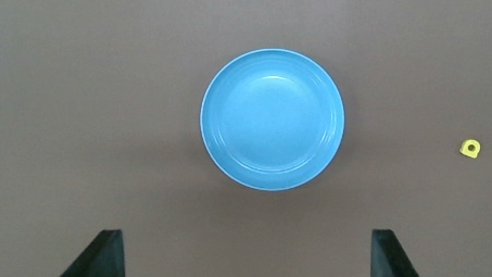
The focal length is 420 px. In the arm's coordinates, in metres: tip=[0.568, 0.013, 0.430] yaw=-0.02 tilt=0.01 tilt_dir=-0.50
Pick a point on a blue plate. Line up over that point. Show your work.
Blue plate: at (273, 110)
Going straight down, the gripper lands at: (264, 95)
Offset right in the image ≈ 0.010 m
Offset up in the image ≈ -0.021 m
Image right, in the arm's axes = (cos(yaw), sin(yaw)) = (cos(-0.02), sin(-0.02)) = (1.000, -0.020)
Image up, in the arm's axes = (-sin(yaw), cos(yaw)) = (0.020, 1.000)
Move = offset right × image right + offset up × image up = 0.010 × (1.000, -0.020) + (-0.021) × (0.020, 1.000) = (0.010, -0.021) m
New position = tip + move = (0.568, 0.013) + (0.010, -0.021) = (0.578, -0.008) m
Length of the move = √(0.010² + (-0.021)²) = 0.023 m
Already lined up (within 0.02 m)? 0.023 ≥ 0.02, so no
